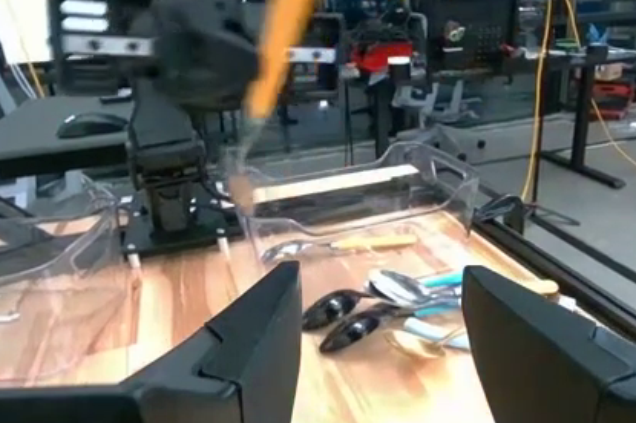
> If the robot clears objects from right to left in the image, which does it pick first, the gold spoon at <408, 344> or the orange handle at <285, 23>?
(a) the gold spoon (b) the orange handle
(a) the gold spoon
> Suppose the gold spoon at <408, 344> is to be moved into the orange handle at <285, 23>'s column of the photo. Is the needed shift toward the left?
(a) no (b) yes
(b) yes
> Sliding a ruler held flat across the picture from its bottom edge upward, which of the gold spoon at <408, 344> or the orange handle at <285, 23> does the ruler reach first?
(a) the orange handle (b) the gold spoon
(b) the gold spoon
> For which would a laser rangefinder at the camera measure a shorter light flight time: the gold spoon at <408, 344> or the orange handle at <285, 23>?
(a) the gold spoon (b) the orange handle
(b) the orange handle
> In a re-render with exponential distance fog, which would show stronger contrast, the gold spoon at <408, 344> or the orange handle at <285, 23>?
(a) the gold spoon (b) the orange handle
(b) the orange handle
